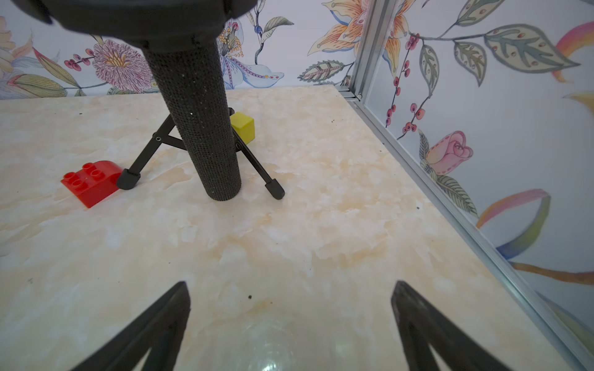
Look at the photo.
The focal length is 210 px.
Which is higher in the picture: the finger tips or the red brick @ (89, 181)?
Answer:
the red brick @ (89, 181)
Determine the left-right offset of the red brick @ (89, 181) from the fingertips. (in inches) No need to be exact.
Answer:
8 inches left
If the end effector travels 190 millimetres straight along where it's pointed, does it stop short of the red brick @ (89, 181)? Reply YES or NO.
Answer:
NO
